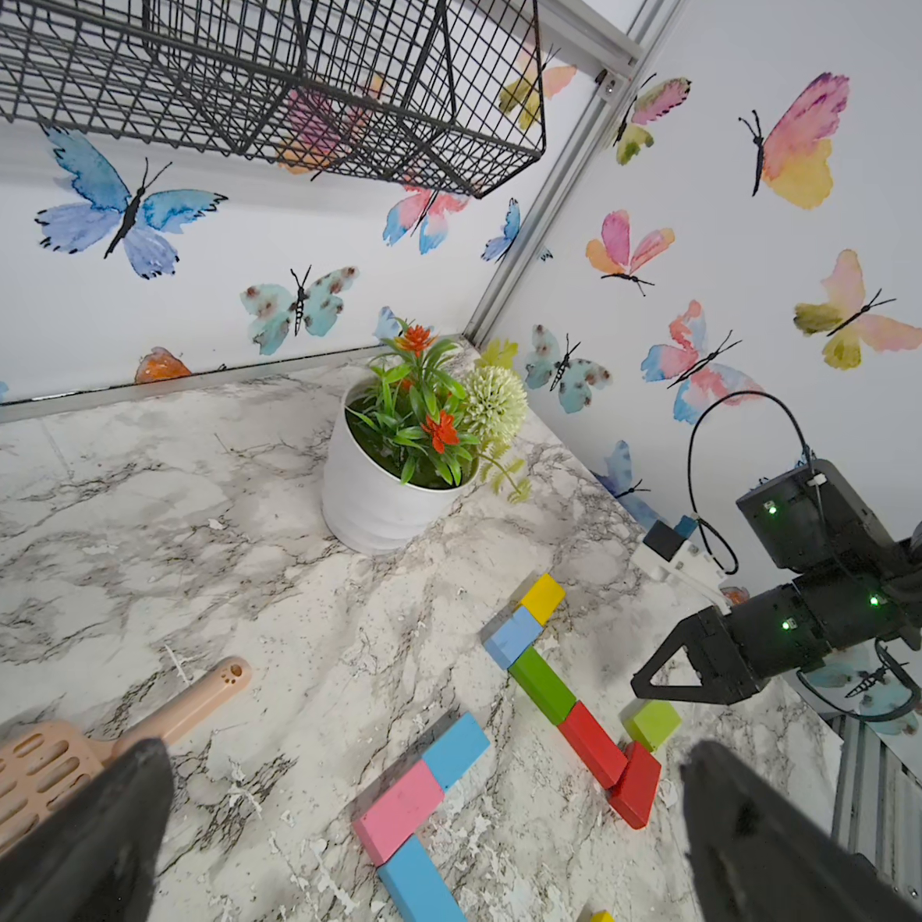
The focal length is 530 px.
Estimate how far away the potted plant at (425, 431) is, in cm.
41.5
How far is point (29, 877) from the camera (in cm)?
6.3
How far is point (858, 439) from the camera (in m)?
0.622
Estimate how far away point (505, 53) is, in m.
0.528
